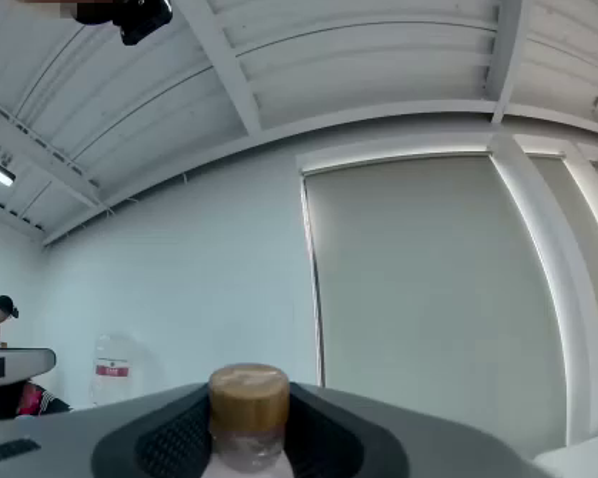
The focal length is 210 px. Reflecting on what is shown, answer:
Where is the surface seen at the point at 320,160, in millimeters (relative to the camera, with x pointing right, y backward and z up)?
(170, -1630, 588)

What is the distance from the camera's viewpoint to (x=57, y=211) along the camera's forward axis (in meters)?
1.897

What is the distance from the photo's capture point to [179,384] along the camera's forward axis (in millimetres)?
916

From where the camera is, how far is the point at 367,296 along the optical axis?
115.9 centimetres

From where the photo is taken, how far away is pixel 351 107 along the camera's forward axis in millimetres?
1477

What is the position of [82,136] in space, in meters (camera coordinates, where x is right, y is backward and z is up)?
(-1.883, -1.289, 1.049)

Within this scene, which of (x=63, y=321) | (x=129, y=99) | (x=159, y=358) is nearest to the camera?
(x=159, y=358)

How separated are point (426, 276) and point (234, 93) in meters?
1.614

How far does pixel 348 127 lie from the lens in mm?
1641

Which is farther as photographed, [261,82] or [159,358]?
[261,82]

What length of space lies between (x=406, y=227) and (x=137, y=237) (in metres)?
2.120

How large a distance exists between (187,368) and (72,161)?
238.9 cm

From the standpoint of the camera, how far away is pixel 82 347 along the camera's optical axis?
3.776 ft

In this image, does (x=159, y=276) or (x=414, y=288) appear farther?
(x=159, y=276)

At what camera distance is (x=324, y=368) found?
1.000 m

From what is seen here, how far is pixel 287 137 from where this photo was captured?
1745 mm

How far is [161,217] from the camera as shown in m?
1.646

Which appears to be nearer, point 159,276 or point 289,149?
point 159,276

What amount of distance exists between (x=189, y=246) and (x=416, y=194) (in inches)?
62.83

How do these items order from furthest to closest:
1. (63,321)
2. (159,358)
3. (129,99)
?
(63,321)
(129,99)
(159,358)

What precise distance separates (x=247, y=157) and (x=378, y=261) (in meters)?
1.282

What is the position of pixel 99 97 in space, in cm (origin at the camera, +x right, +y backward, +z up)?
(-145.8, -110.8, 120.1)

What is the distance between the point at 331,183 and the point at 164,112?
141.7 cm
